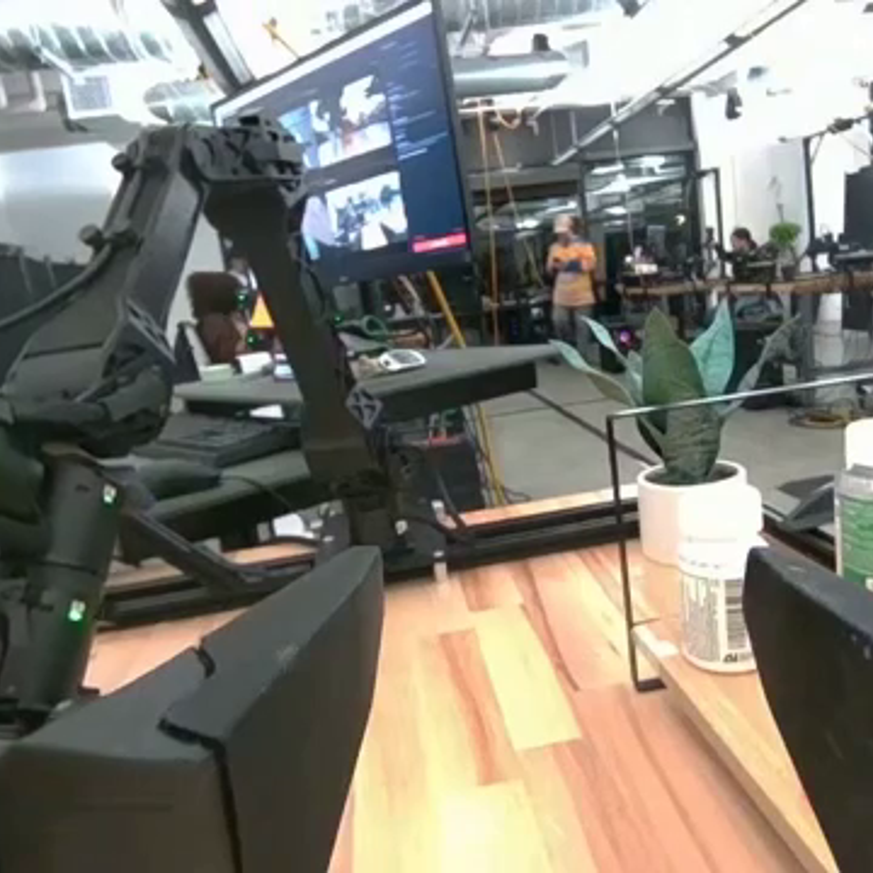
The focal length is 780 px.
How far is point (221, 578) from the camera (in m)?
0.719
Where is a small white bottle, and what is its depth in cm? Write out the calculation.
Position in the image: (723, 517)
Edge pixels: (721, 493), (721, 670)
Size in pixels = 670 - 493 = 177 px
True size ~ 9.6 cm
Depth = focal length * true size / size in pixels = 780 * 9.6 / 177 = 42.3 cm
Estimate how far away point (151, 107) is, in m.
4.386
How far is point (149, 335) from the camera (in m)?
0.423
